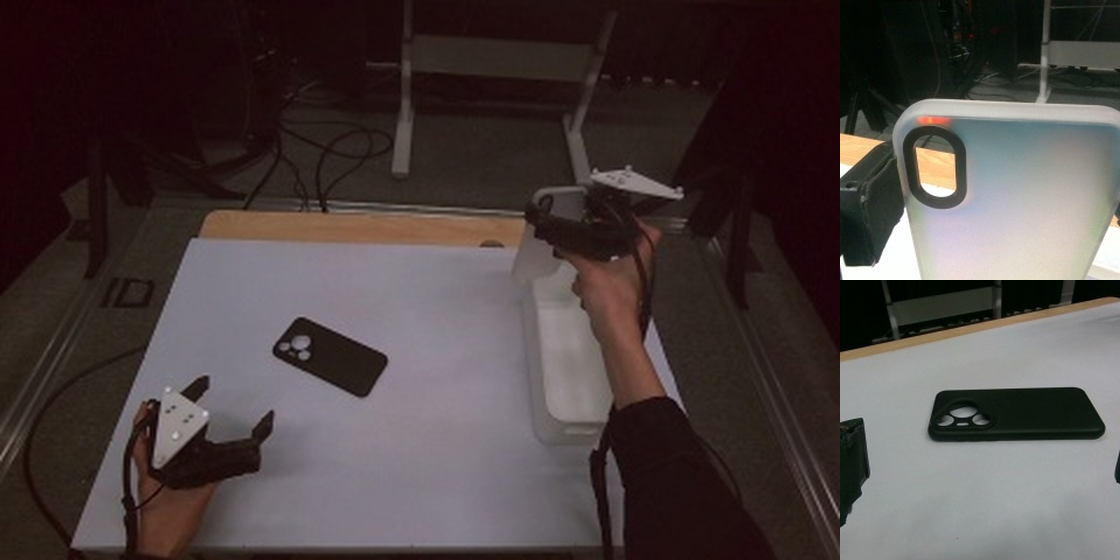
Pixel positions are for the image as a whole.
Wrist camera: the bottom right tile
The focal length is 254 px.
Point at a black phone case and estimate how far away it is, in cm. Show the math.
Position in the image: (1016, 414)
Edge pixels: (931, 415), (1097, 413)
Span in the image = √((1097 − 931)² + (415 − 413)²) = 166 px
True span ≈ 16.1 cm
Depth = focal length × true span / span in the image = 254 × 16.1 / 166 = 24.6 cm
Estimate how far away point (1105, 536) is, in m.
0.16
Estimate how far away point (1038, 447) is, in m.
0.23
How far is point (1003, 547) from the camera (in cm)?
16.1
